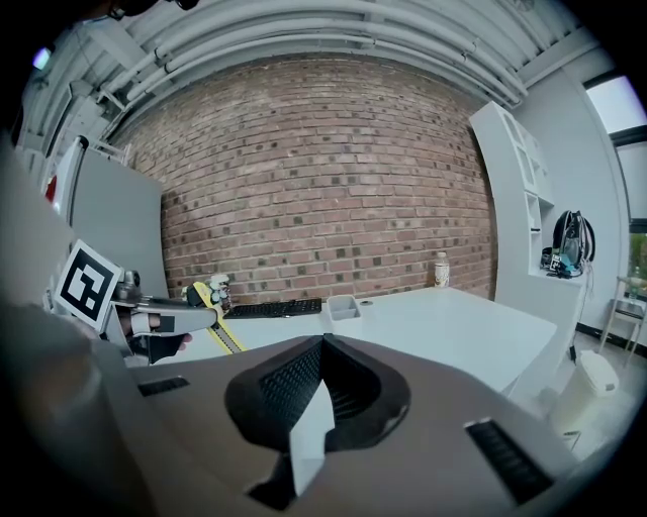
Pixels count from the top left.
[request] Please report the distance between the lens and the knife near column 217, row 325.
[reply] It's roughly 18.2 cm from the lens.
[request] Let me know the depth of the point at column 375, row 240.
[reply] The camera is 71.1 cm from the point at column 375, row 240.
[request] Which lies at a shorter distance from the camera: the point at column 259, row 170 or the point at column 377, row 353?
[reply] The point at column 377, row 353 is closer to the camera.
